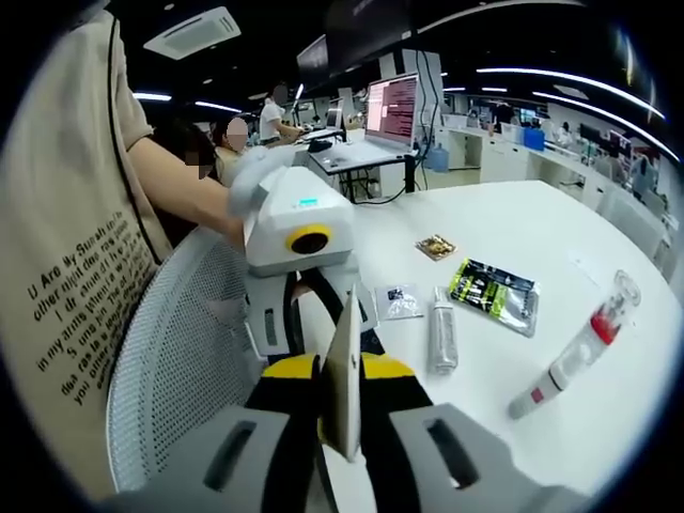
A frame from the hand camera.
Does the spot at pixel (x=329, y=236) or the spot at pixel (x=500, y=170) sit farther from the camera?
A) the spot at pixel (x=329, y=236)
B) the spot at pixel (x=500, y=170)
B
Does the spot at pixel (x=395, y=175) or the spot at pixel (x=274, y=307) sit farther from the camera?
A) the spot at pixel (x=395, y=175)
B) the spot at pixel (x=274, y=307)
A
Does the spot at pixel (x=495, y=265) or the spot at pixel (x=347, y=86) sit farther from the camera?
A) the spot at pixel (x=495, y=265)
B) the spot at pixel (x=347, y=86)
B
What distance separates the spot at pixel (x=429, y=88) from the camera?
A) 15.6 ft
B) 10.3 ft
B
